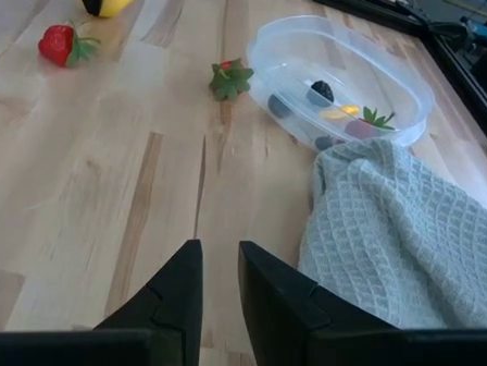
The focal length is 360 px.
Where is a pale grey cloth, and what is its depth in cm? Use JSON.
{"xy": [406, 251], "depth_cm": 20.1}
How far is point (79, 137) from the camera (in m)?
0.254
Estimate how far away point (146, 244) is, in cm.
21.7
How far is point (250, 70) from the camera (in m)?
0.310
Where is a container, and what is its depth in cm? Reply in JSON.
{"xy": [307, 50], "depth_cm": 39.4}
